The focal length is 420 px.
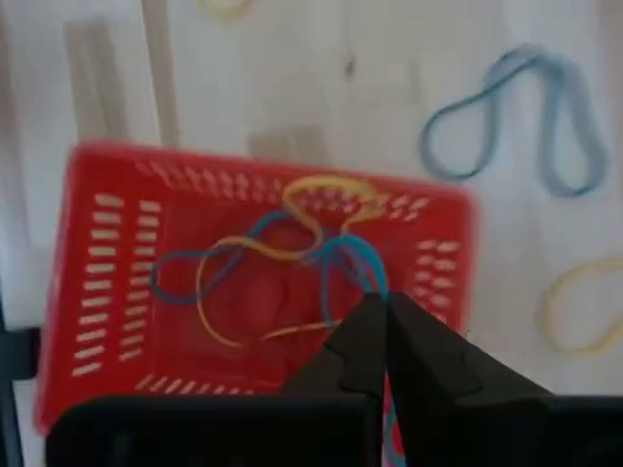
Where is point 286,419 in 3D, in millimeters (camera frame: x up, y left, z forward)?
(-16, 2, 36)

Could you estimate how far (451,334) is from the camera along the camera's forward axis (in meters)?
0.078

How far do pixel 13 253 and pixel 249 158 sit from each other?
135 millimetres

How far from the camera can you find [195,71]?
21.7 centimetres

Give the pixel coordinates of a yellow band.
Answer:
[318, 195]

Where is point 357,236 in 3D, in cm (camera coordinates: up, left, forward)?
(-0.2, -2.3, 20.3)

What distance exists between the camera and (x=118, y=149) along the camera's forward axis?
0.163 meters

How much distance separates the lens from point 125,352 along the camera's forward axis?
202 millimetres

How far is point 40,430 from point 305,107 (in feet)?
0.574

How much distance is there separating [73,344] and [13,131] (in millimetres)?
128

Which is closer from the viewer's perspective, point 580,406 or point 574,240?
point 580,406

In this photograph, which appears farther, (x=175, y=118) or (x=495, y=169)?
(x=175, y=118)

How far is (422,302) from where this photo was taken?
180 millimetres

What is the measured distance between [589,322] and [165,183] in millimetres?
210

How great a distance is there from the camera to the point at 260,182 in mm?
172

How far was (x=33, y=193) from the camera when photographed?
22.9 centimetres

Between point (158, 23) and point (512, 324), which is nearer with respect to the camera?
point (512, 324)

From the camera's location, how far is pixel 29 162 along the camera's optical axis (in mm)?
230
